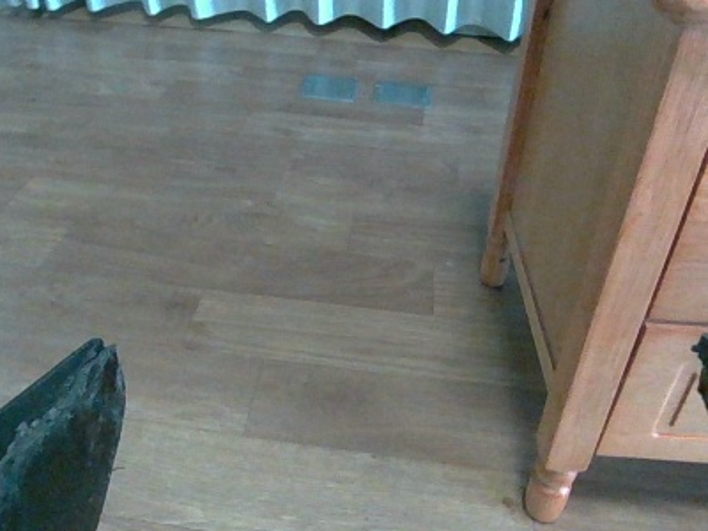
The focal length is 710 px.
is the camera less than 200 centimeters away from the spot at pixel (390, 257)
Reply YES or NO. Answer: YES
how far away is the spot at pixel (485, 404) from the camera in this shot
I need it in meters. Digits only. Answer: 0.835
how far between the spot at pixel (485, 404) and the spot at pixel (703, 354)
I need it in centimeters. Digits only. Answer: 75.4
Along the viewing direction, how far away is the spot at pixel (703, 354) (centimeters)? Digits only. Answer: 10.2
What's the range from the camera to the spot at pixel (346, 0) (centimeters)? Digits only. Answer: 196.2
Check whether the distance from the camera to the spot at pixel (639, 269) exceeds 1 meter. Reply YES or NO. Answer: NO
